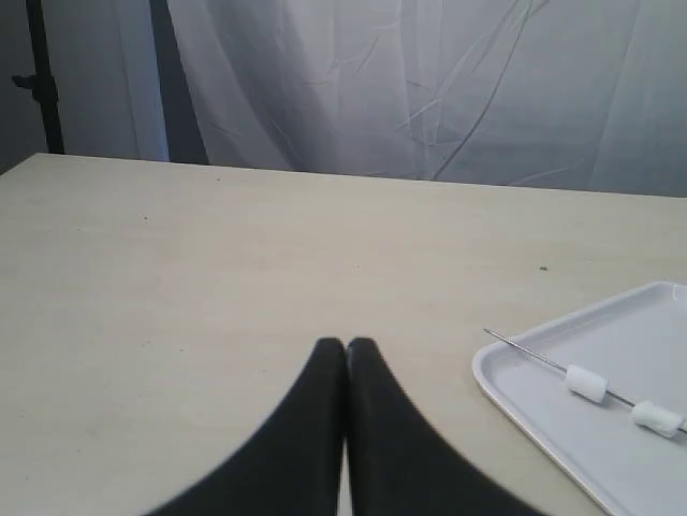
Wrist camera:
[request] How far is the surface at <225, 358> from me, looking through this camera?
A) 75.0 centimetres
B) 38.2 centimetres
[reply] B
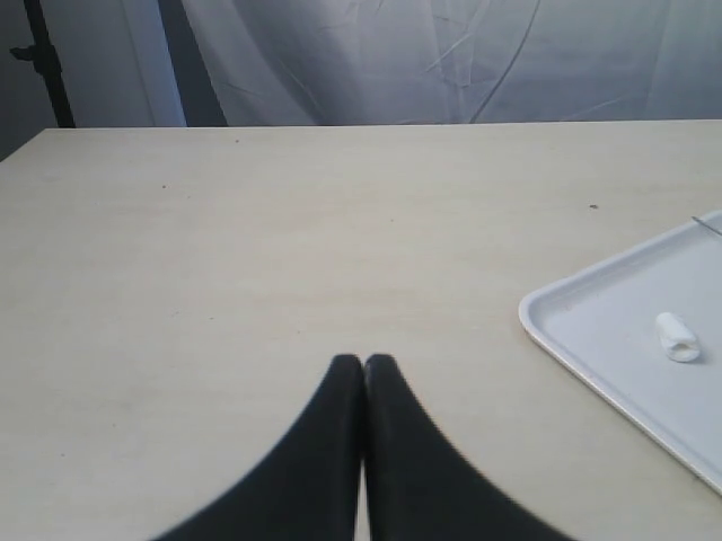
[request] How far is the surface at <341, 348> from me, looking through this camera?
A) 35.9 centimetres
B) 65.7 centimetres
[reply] A
